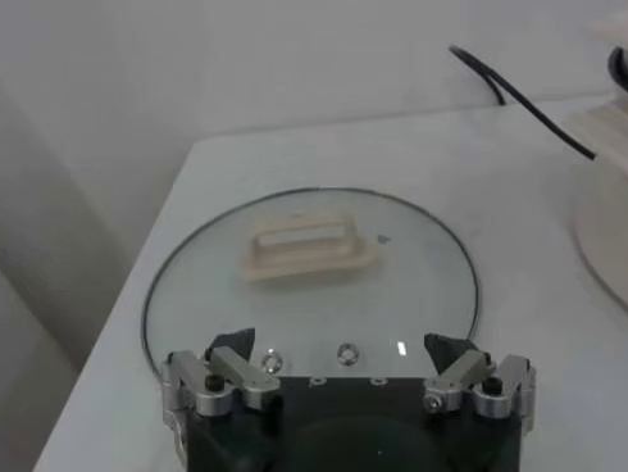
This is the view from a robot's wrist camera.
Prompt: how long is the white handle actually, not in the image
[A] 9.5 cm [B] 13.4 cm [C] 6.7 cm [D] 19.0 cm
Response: A

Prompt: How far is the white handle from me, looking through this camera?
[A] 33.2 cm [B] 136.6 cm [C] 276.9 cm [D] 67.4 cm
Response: A

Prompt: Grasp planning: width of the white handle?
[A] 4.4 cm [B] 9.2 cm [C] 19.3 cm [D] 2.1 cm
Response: A

